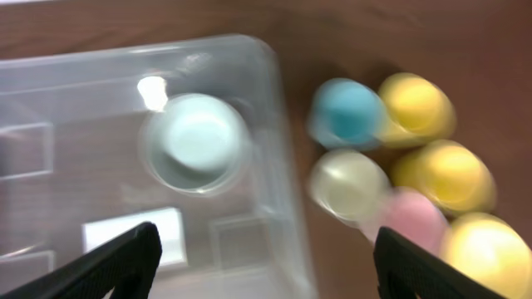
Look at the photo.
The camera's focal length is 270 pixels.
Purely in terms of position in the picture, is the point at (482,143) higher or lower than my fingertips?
higher
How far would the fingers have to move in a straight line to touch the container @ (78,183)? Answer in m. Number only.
0.366
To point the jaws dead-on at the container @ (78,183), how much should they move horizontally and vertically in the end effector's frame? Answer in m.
left by 0.252, then down by 0.122
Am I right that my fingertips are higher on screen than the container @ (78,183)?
no
